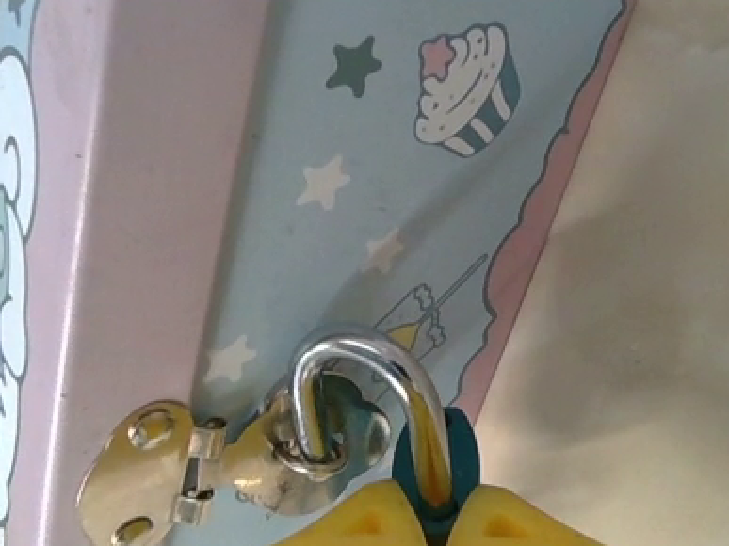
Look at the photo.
Looking through the camera, the surface at (x=121, y=390) is about 8cm away.
As the crow flies, the tiny padlock located at (x=451, y=464) to the surface at (x=656, y=347) is 4cm.
The surface at (x=449, y=206) and the surface at (x=121, y=390) are 5cm apart.
distance from the surface at (x=121, y=243) to the surface at (x=494, y=236) is roughly 6cm
For the surface at (x=449, y=206) versus the surface at (x=40, y=251), the deeper object is the surface at (x=449, y=206).
